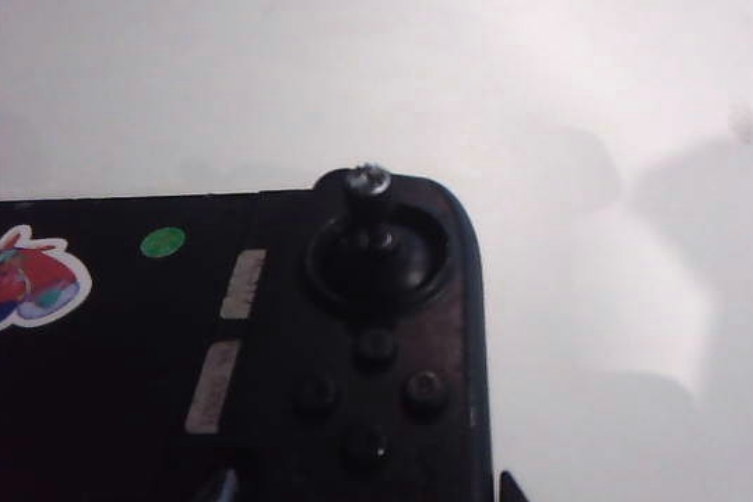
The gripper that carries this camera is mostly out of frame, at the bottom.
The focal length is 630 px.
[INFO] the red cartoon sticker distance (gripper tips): 0.100 meters
